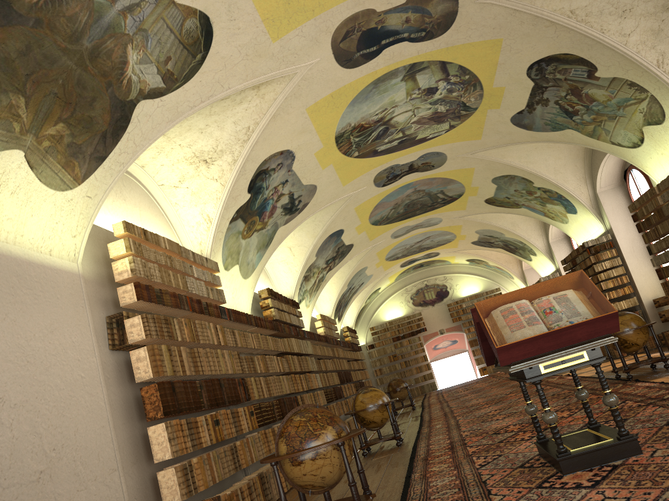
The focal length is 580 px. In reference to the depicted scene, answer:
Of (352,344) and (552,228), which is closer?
(552,228)

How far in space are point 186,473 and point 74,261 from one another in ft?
10.9

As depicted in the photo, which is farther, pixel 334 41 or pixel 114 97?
pixel 334 41

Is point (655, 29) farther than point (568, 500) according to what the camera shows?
Yes

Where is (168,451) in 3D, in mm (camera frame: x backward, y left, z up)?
(-7914, 2272, -2595)

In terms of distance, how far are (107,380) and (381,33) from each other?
7.64 m

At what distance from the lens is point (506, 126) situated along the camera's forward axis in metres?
15.9

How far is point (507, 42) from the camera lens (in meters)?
11.8

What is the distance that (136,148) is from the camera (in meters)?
8.84

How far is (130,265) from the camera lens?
8.50 meters

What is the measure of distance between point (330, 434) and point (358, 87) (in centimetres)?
820

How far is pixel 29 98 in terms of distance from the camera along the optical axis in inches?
262

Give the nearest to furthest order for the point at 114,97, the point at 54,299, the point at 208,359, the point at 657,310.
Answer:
the point at 54,299 → the point at 114,97 → the point at 208,359 → the point at 657,310

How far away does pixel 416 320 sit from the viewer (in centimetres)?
3608

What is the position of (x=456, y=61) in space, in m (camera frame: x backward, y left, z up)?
(-12.41, -2.62, 4.30)

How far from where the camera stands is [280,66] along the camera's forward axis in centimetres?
1026

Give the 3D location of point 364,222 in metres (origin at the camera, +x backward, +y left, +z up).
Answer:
(-21.78, -1.14, 1.50)

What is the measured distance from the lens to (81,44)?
6.92 m

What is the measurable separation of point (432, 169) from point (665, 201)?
7.53 meters

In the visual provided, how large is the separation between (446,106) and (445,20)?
3763 millimetres

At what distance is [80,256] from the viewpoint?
26.6ft

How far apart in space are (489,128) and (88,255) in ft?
37.5

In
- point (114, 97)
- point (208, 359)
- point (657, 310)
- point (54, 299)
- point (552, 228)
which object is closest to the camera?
point (54, 299)
